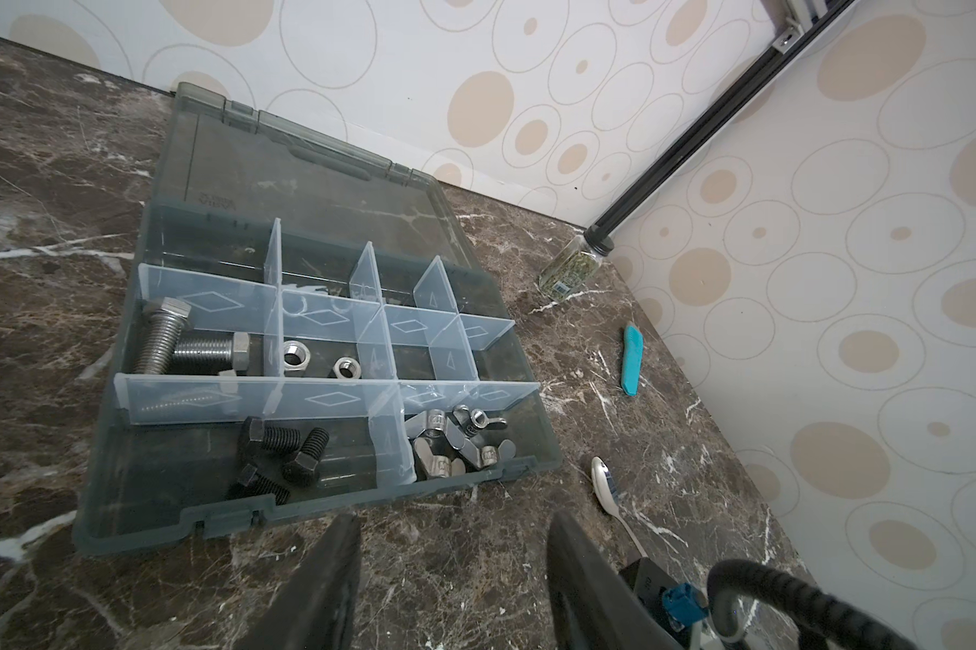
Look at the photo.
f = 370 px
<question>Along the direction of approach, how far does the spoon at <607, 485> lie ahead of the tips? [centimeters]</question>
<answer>Moving straight along its axis, the tool tip reaches the level of the spoon at <607, 485> after 20.0 centimeters.</answer>
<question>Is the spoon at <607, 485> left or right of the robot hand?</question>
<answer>Relative to the end effector, the spoon at <607, 485> falls on the right.</answer>
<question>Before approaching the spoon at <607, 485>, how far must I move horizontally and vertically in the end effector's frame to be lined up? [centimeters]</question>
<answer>To center the spoon at <607, 485> on the tool axis, the gripper moves 16.0 centimeters to the right and 21.4 centimeters down.</answer>
